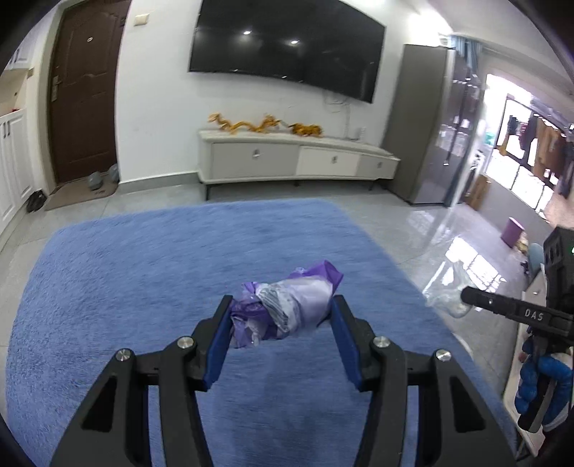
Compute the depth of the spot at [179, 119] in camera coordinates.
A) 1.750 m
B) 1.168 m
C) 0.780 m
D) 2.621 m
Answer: B
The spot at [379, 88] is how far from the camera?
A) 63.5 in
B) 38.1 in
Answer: A
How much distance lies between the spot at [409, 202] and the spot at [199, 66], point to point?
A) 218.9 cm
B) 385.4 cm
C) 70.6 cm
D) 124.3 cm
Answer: A
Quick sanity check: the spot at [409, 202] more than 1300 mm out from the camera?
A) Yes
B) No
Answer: A
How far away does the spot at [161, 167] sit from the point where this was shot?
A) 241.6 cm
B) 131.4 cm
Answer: B
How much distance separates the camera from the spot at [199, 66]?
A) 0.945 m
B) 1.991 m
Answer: A
